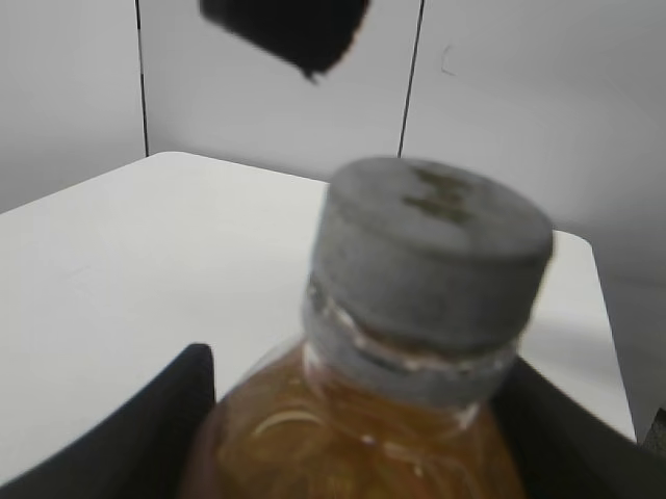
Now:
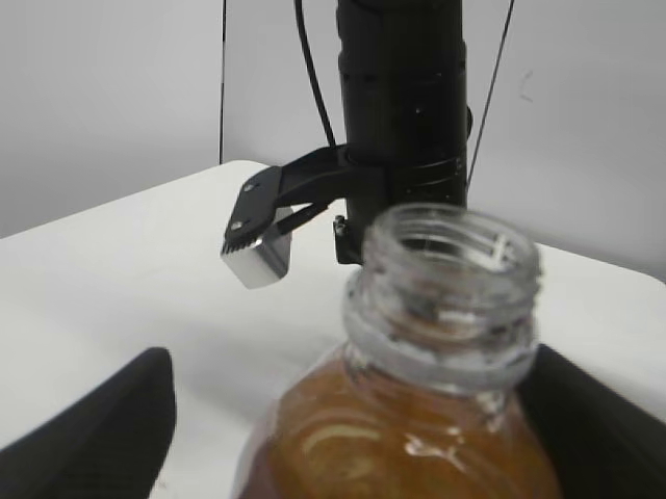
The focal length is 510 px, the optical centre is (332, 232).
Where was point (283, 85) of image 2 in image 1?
[206, 71]
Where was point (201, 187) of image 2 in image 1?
[127, 182]
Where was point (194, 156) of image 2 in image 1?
[118, 150]
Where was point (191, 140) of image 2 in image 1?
[114, 134]
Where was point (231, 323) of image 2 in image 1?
[167, 318]
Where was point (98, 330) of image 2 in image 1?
[22, 338]
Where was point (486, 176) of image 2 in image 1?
[416, 151]
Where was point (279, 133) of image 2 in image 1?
[207, 121]
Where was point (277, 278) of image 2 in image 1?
moved
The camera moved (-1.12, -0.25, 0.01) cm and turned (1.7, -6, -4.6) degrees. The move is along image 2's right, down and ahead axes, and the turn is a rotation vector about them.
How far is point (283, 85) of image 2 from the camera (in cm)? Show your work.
Match in image 1: (206, 71)
Lens distortion: small
Corrected for the turn = (206, 71) rotated by (-1.7, 6, 4.6) degrees = (274, 83)
Disparity in x = 274 − 283 = -9 px, too small to triangulate
Depth by eye ≈ 72.0 cm
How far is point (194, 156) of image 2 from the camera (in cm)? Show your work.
Match in image 1: (118, 150)
Lens distortion: small
Corrected for the turn = (118, 150) rotated by (-1.7, 6, 4.6) degrees = (185, 154)
Disparity in x = 185 − 194 = -9 px, too small to triangulate
Depth by eye ≈ 78.0 cm
